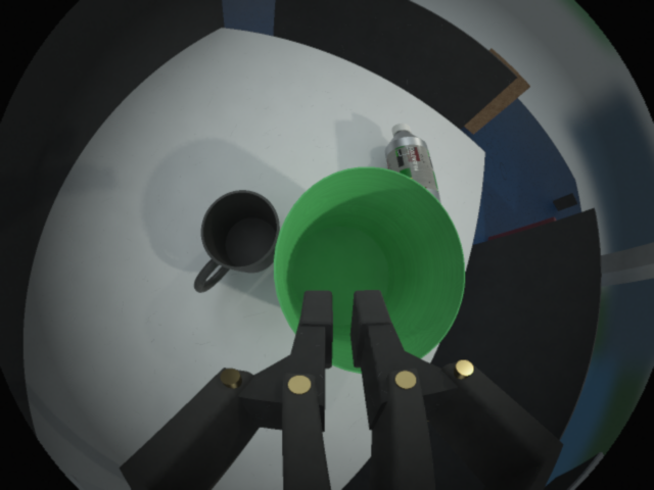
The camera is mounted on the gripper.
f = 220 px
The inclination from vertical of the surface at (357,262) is 90°.
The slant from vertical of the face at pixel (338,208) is 8°.
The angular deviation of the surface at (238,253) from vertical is 90°.
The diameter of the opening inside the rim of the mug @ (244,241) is 7 cm.
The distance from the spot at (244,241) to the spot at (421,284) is 21 cm.
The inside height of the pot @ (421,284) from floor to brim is 12 cm.
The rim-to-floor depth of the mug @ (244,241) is 7 cm.
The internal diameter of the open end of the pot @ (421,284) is 15 cm.
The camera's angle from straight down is 15°.
